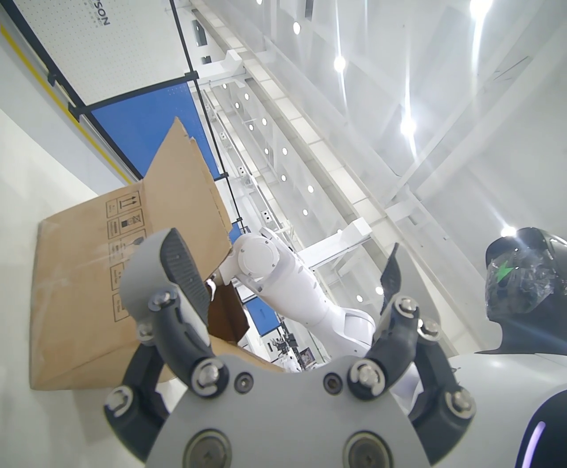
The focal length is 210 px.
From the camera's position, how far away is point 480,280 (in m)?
5.644

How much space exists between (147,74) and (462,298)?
28.125 feet

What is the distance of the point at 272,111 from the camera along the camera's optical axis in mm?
8349

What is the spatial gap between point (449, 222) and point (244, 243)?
24.584 feet

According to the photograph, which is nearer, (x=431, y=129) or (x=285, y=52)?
(x=431, y=129)

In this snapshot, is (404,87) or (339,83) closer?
(404,87)

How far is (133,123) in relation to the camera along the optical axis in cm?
208.6

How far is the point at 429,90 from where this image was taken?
197.72 inches

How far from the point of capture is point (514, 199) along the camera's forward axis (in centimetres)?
450.3

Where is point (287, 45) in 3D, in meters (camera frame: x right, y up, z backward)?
(-0.107, 7.077, -7.639)

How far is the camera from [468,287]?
6041 mm

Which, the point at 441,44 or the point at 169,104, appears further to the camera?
the point at 441,44

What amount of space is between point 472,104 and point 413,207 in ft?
10.284

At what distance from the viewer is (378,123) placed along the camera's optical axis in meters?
6.394

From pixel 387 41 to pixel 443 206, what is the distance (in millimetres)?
4732

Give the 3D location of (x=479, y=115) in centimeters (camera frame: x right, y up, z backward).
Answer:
(442.7, 276.3, -460.6)

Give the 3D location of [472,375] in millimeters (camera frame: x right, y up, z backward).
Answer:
(302, -234, -322)

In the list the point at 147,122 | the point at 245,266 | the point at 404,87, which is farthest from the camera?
the point at 404,87

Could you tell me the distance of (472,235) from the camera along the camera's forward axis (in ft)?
18.479

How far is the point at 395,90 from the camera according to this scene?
18.385ft

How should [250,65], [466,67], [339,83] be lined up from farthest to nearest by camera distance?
[250,65], [339,83], [466,67]

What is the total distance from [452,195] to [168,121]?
6.858 meters

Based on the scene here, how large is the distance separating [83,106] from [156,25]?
3.149 ft
